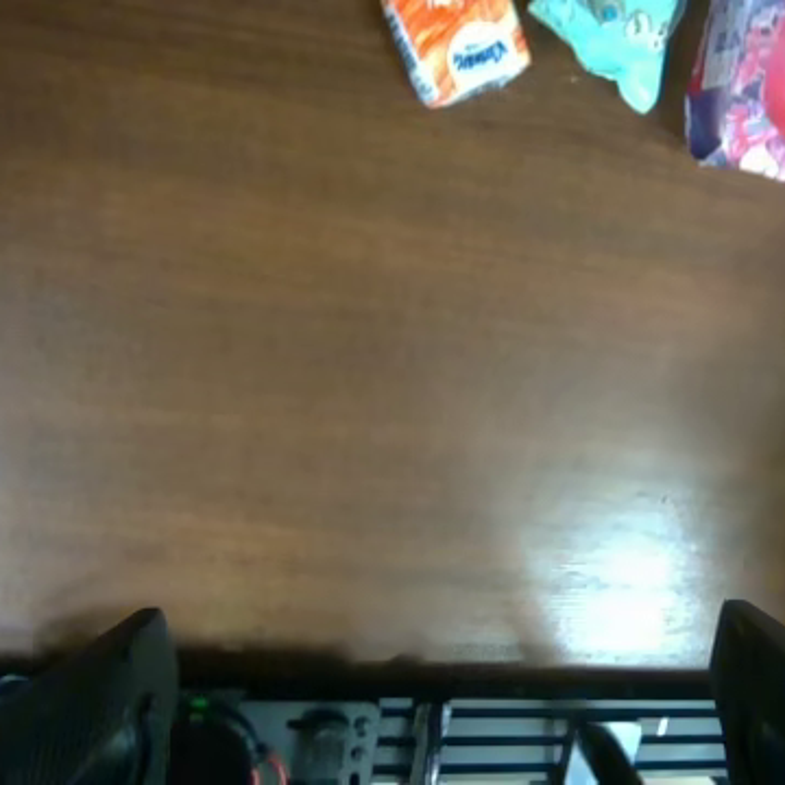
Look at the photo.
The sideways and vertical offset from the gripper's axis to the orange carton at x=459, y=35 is 0.2 in to the right and 3.0 in up.
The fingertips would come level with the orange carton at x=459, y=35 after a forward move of 11.6 in.
